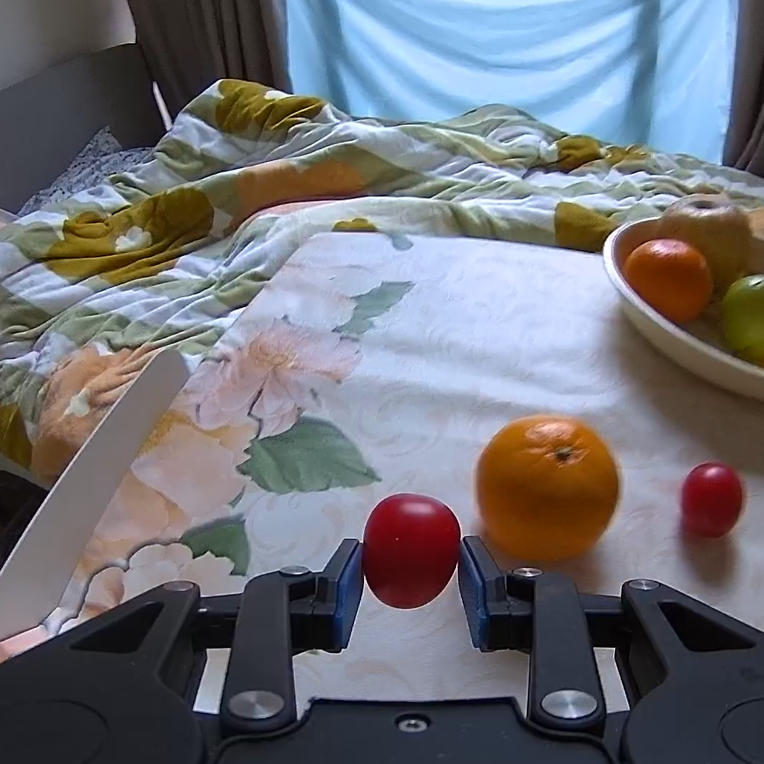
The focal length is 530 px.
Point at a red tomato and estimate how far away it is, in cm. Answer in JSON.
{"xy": [711, 491], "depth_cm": 19.7}
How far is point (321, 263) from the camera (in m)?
0.383
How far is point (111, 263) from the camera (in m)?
0.777
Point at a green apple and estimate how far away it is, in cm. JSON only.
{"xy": [759, 307], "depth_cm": 25.4}
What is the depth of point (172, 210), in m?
0.836
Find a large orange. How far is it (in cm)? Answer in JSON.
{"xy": [545, 475], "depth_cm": 18.3}
